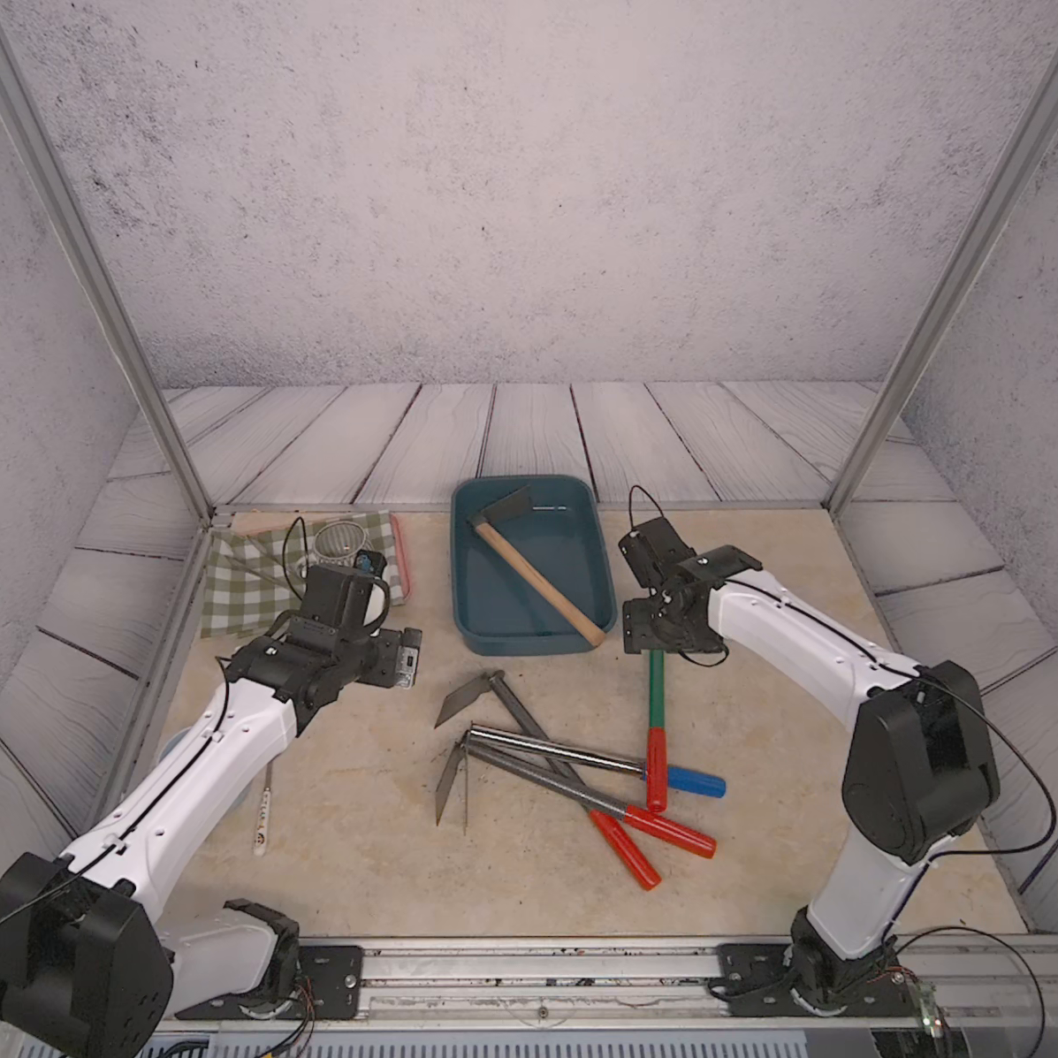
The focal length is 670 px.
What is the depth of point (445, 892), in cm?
81.5
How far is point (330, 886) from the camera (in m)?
0.823
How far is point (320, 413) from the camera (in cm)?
112.4
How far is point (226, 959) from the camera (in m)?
0.573
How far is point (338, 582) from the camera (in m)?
0.616
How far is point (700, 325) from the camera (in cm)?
100.4
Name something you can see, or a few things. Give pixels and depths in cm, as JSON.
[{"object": "blue handle metal hoe", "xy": [695, 781], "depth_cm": 86.7}]
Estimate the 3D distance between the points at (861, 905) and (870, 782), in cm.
16.9
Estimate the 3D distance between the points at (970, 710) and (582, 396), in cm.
74.6
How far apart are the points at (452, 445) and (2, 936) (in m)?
0.902
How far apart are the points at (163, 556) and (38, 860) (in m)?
0.794
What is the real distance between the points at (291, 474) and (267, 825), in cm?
61.5
